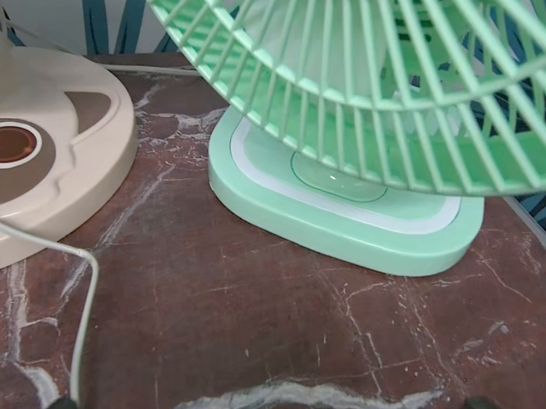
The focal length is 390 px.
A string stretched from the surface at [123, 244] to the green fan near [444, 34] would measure 200 mm.
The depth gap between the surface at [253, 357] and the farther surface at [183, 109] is 134 mm.
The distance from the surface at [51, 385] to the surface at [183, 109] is 217 mm.
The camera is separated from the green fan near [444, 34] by 99 mm.
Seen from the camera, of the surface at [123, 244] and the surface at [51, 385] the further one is the surface at [123, 244].
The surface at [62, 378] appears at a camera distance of 182 mm.
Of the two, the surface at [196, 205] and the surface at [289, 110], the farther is the surface at [196, 205].
